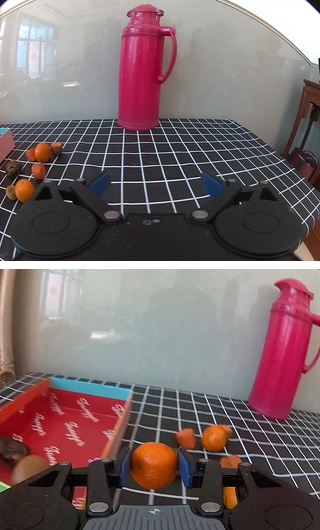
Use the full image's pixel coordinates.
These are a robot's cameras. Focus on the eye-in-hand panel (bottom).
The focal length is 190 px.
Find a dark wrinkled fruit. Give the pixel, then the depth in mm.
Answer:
[11, 450], 164 mm

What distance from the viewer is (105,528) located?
0.156 ft

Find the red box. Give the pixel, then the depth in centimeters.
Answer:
[65, 426], 27.3 centimeters

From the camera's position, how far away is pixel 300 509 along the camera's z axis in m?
0.047

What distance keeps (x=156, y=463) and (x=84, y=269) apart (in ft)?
1.752

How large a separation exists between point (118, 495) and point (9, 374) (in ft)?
1.769

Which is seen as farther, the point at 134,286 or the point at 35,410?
the point at 134,286

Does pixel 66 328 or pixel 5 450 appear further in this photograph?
pixel 66 328

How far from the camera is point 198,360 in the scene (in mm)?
502

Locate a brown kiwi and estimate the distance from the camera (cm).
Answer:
[28, 468], 13.7 cm

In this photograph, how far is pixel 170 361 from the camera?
506 millimetres

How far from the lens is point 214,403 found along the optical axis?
1.493 feet

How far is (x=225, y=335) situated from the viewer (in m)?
0.471

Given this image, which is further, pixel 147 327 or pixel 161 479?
pixel 147 327

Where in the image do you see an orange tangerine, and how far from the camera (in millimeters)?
(153, 464), 120 millimeters

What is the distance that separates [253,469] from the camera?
0.280ft

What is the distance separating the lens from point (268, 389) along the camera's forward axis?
424 mm

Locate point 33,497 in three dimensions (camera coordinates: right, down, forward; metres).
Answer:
(-0.049, 0.038, 0.055)

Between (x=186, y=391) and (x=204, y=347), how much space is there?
0.135m

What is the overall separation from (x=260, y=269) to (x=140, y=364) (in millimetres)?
452

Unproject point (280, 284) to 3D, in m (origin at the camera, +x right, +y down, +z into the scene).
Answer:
(0.309, -0.294, 0.348)
